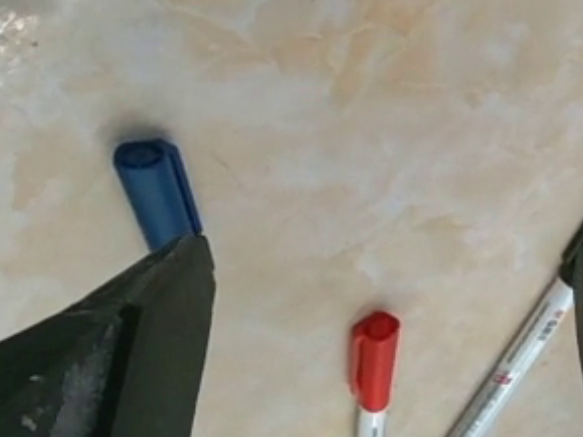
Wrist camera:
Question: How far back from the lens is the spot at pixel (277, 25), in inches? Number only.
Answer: 7.6

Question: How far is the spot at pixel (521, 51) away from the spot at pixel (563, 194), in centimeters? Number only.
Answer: 7.3

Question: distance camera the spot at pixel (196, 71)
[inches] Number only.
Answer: 7.5

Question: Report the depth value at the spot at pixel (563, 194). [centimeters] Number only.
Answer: 29.1

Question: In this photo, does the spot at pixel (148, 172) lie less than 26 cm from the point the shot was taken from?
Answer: yes

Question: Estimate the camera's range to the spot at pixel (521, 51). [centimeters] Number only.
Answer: 23.6

